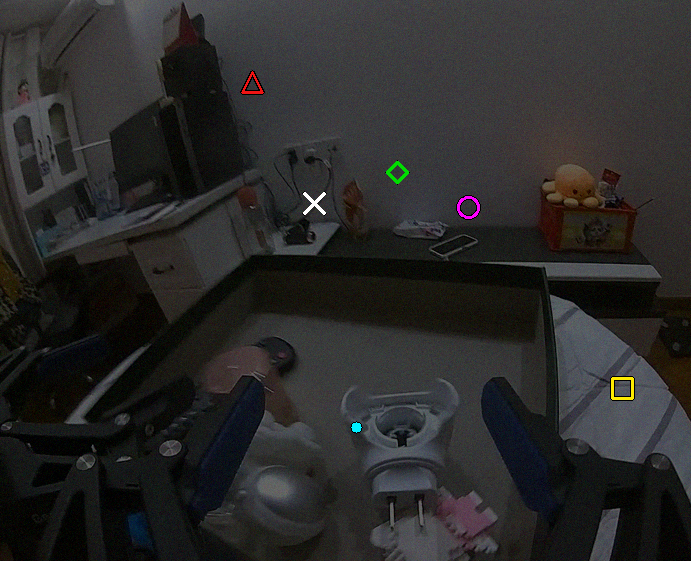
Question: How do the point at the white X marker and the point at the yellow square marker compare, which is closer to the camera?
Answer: point at the yellow square marker

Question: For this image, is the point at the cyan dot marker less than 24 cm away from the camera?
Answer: yes

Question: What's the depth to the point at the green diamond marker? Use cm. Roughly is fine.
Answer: 116

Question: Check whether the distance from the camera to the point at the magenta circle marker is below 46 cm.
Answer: no

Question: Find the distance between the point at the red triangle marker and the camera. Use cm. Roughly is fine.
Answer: 112

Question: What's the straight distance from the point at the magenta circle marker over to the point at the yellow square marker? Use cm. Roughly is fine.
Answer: 108

